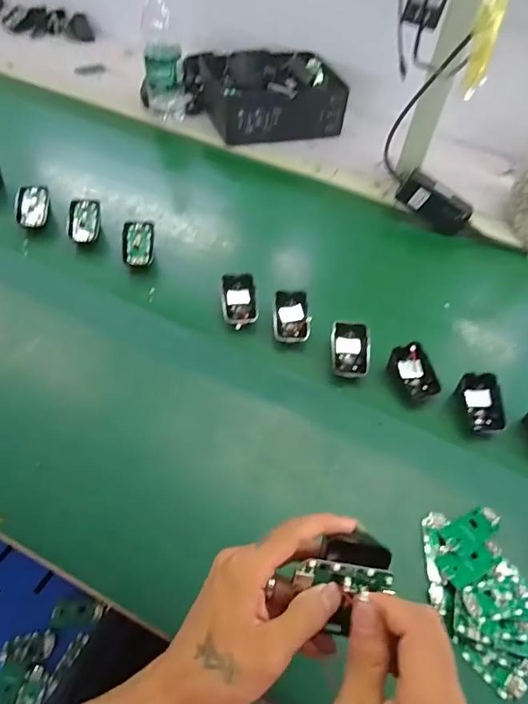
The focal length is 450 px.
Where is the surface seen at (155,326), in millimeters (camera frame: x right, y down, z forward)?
(-138, -33, 576)

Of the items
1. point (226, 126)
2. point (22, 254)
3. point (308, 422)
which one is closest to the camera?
point (308, 422)

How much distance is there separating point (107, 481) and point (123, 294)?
10.05 inches

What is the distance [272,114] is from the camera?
819 mm

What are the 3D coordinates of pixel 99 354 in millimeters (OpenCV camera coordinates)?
(-195, 3, 536)

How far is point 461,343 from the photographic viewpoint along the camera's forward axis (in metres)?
0.66

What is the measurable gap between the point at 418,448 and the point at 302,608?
0.933 feet

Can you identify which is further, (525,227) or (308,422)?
(525,227)

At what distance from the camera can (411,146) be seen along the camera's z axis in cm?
70.3

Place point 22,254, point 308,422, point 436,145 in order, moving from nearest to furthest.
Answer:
1. point 308,422
2. point 22,254
3. point 436,145

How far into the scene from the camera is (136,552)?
0.46m

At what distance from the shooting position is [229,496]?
0.48 m

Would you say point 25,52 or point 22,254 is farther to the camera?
point 25,52

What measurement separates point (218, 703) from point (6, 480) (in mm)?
323

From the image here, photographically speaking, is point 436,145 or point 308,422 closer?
point 308,422

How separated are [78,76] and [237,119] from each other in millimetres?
442

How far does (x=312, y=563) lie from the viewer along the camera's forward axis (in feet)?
0.94

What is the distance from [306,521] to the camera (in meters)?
0.29

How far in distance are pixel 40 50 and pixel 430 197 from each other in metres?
0.98

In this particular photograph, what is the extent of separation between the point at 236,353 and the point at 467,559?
334mm

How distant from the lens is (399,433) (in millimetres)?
517

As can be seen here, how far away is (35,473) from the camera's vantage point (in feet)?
1.53

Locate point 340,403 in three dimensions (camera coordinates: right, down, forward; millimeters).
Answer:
(91, 61, 537)
